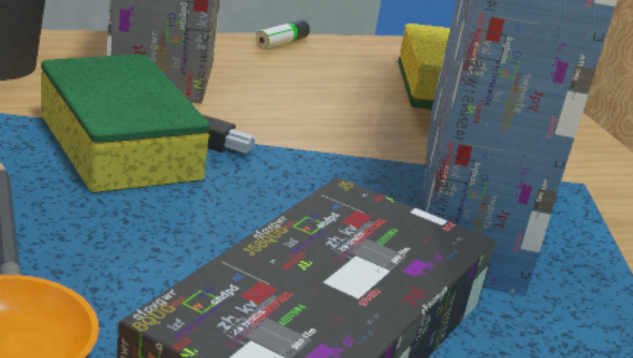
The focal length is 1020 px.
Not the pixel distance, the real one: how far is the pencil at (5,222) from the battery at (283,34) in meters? 0.352
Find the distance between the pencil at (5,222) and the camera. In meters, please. 0.499
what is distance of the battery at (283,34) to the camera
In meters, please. 0.798
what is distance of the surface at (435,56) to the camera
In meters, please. 0.736
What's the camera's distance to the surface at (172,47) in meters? 0.666
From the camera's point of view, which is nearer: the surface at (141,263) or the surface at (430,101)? surface at (141,263)
